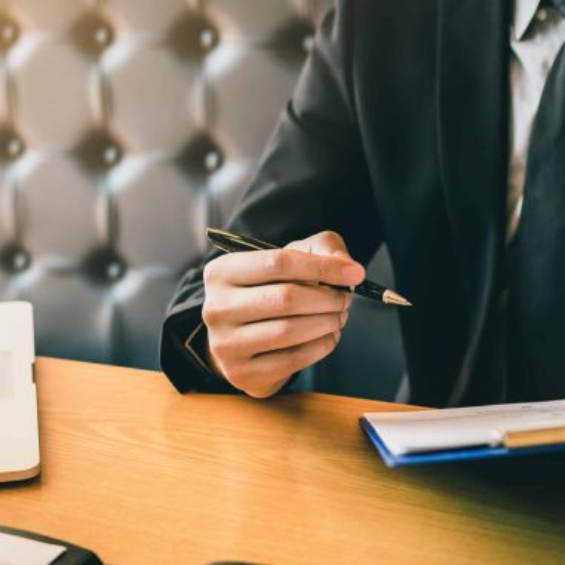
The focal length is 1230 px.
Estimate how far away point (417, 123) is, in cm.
96.9
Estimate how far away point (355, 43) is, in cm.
98.4
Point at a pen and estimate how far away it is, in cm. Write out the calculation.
Location: (258, 245)
Edges: (208, 232), (411, 304)
Size in the image = sqrt((411 - 208)**2 + (304 - 232)**2) = 215 px
Physical size ~ 13.8 cm
Depth = focal length * physical size / size in the image = 1230 * 13.8 / 215 = 78.9 cm
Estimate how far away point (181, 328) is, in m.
0.859
